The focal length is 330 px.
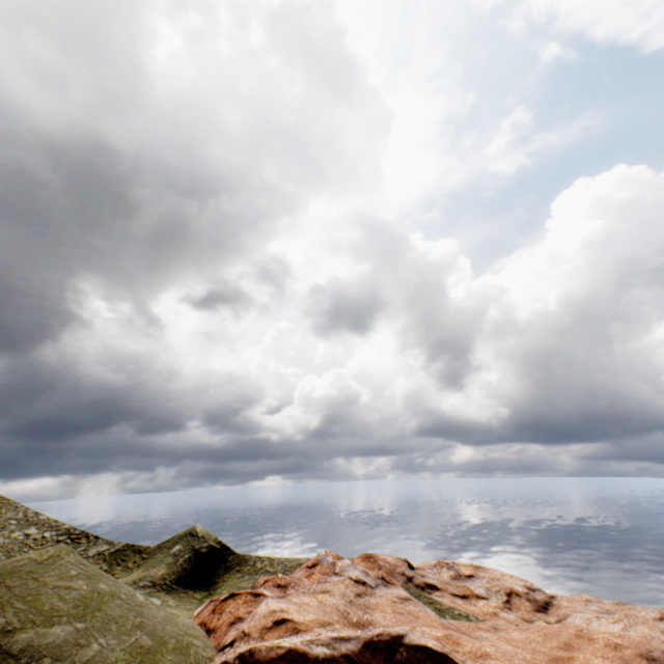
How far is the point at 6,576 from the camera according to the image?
575 inches

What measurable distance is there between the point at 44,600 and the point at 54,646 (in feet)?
8.81

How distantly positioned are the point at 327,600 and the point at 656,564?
9884 centimetres

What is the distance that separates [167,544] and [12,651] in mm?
25844

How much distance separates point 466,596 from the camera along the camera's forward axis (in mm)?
32250

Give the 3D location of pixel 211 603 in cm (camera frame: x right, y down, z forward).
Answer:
(-777, 1744, 2134)

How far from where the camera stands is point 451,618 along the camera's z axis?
27.5 meters

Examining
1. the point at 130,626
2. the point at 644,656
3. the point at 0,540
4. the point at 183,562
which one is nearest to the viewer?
the point at 130,626

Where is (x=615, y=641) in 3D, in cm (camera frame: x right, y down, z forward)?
(2070, 2259, 2422)

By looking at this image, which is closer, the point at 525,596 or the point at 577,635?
the point at 577,635

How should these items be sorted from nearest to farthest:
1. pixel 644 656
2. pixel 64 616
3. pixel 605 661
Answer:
pixel 64 616 < pixel 605 661 < pixel 644 656

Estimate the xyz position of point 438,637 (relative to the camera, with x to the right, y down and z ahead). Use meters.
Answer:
(6.11, 17.54, 19.06)

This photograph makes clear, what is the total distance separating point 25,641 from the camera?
40.0 feet

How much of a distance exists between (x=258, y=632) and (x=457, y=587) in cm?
2519

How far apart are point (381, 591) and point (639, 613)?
954 inches

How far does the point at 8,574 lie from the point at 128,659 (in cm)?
669

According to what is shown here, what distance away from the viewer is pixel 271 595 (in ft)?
69.2

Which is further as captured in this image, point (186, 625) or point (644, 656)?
point (644, 656)

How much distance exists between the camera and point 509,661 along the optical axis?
18.0 meters

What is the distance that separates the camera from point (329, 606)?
2134cm

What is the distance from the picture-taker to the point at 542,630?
26.3m

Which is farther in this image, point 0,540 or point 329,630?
point 0,540

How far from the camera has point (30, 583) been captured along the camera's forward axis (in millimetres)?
14641
